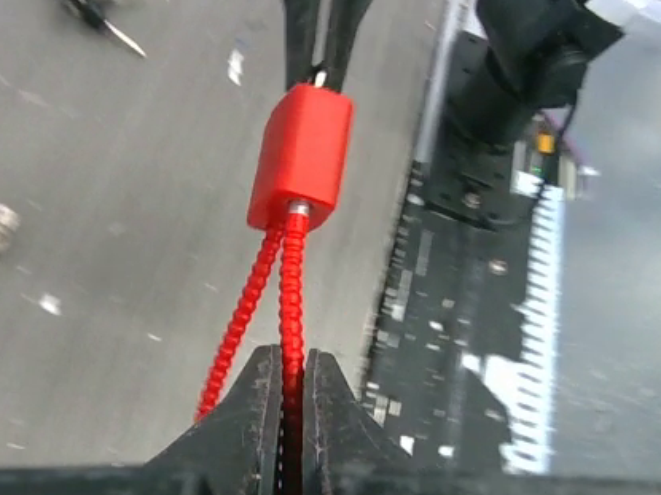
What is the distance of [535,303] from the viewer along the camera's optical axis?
0.47 m

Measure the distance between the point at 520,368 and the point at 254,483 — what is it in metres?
0.40

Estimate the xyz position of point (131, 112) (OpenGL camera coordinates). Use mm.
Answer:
(-139, 94, -437)

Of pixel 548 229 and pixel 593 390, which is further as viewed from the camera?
pixel 548 229

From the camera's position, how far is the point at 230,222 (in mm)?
421

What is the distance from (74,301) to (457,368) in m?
0.25

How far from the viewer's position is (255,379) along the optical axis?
116 mm

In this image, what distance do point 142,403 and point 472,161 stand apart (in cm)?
31.1

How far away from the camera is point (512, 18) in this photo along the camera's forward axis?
42.2 cm

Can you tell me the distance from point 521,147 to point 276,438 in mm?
489

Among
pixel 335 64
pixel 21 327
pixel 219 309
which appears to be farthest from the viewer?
pixel 219 309

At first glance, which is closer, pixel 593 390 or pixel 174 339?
pixel 174 339

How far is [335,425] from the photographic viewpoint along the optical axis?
94 millimetres

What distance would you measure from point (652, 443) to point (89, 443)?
0.38 m

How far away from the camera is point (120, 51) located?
459 millimetres

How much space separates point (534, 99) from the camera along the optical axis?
0.44 m

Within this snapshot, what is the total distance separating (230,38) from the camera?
1.636ft

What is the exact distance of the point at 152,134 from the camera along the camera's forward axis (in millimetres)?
434

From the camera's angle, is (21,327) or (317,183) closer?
(317,183)

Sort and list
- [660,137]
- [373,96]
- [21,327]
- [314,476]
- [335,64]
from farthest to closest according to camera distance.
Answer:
[660,137] > [373,96] > [21,327] > [335,64] > [314,476]

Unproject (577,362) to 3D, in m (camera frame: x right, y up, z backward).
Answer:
(0.177, -0.083, -0.454)

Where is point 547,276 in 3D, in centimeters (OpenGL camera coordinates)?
(16.4, -2.2, -48.3)

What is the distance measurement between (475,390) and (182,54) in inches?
12.75
